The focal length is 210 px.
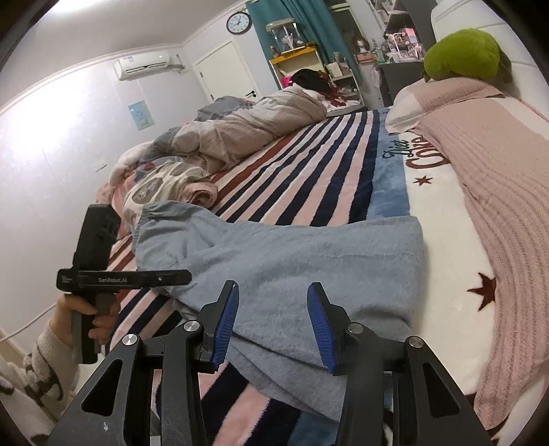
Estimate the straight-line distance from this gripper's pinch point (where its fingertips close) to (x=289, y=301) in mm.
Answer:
65

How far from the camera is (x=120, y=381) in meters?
0.044

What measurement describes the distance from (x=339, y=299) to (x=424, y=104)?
673 mm

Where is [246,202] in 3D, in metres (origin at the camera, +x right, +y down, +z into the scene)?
(-0.056, -0.077, 0.510)

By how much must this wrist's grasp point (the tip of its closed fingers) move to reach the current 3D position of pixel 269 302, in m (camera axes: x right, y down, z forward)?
(-0.001, 0.030, 0.066)

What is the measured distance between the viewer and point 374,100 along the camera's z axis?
2.103 m

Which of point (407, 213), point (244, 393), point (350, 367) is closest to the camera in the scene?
point (350, 367)

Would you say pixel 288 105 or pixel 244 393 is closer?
pixel 244 393

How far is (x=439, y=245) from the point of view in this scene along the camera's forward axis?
190 millimetres

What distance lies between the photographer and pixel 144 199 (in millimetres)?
533

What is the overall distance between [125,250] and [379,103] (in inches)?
118.04

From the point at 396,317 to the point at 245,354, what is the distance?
0.453 feet

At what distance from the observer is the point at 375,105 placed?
213.5 cm

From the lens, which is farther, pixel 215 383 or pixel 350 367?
pixel 215 383

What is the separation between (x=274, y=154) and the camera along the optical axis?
2.661 ft

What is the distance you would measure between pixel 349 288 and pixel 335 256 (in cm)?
4.3

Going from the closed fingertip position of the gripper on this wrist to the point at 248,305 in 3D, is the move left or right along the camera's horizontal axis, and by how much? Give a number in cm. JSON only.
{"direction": "left", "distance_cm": 2.2}

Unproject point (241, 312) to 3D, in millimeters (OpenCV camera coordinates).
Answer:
(-28, 79, 199)

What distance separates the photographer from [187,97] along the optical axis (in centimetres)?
269.3

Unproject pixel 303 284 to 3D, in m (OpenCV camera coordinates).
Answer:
(0.032, 0.047, 0.191)

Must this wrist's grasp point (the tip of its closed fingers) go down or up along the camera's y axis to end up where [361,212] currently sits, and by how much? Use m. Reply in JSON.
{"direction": "up", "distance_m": 0.069}

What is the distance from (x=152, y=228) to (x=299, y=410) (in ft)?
1.492

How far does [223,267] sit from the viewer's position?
0.262m

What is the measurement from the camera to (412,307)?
123 mm

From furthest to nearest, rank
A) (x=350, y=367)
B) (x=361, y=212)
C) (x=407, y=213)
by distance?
(x=361, y=212)
(x=407, y=213)
(x=350, y=367)

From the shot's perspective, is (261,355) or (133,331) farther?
(133,331)

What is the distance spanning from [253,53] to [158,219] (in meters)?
3.155
